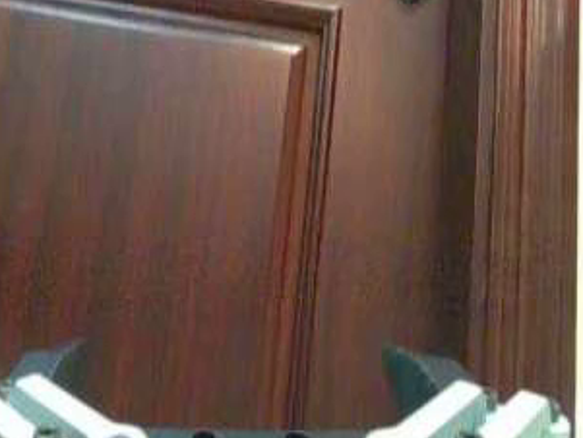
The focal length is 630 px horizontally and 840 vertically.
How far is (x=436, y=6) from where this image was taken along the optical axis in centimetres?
66.5

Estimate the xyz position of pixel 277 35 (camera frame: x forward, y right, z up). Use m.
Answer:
(0.650, -0.015, 0.144)

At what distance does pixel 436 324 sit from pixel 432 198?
92mm

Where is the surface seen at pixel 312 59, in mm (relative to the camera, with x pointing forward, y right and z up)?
(649, 21, 125)

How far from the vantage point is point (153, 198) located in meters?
0.616

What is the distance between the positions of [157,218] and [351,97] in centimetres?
21.6

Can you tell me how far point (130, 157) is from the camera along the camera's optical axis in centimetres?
61.9

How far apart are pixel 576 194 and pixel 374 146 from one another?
0.184m

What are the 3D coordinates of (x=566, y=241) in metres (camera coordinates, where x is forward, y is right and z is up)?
(0.524, 0.211, -0.011)

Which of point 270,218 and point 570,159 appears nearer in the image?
point 570,159

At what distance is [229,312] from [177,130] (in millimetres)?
147

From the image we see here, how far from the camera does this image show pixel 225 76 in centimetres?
63.9

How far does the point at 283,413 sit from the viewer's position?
1.974 feet

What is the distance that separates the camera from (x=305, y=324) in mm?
614

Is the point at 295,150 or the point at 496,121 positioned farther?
the point at 295,150

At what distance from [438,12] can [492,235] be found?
21.4cm

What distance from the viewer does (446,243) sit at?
0.607m

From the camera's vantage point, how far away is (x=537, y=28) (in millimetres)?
553

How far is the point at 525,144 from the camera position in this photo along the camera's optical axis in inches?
21.18

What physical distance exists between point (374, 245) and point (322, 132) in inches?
3.83

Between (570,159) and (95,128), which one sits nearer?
(570,159)
